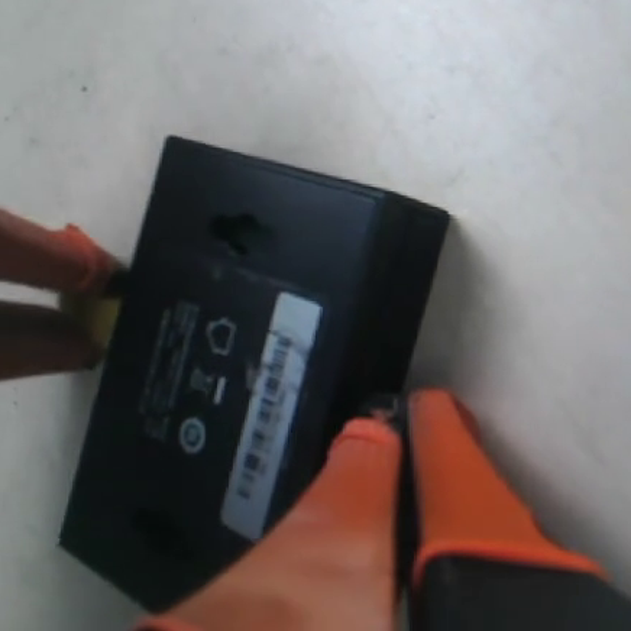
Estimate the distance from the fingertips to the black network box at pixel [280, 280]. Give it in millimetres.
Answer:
It's 36 millimetres.
